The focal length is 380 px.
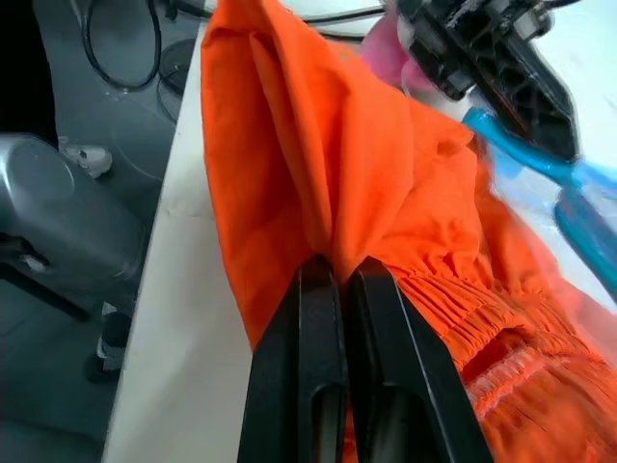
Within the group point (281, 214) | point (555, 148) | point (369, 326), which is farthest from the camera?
point (555, 148)

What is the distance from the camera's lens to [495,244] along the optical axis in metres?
0.159

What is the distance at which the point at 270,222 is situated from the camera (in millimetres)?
107

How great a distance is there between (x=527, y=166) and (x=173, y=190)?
7.28 inches

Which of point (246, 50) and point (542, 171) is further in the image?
point (542, 171)

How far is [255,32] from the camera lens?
0.106 metres

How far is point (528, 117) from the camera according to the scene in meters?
0.161

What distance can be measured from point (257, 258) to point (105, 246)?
0.309m

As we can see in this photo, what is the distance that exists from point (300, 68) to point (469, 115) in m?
0.118

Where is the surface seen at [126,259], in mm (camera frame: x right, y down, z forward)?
(-182, 29, 391)

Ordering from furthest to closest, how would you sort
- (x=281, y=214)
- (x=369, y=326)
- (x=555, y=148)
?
1. (x=555, y=148)
2. (x=281, y=214)
3. (x=369, y=326)

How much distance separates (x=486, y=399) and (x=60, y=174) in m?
0.350

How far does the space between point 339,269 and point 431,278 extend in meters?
0.045

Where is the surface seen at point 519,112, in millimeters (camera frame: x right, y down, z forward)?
(93, -51, 162)

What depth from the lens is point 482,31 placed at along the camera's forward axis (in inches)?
6.24

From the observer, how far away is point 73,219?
0.325m

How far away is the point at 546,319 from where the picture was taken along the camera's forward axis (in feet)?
0.444

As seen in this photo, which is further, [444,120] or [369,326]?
[444,120]

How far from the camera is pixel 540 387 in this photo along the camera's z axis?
10.6 centimetres

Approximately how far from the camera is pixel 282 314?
70 millimetres

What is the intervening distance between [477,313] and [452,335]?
12 mm

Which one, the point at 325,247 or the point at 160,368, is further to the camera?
the point at 160,368

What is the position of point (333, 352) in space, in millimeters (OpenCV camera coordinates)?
(5, 20, 63)
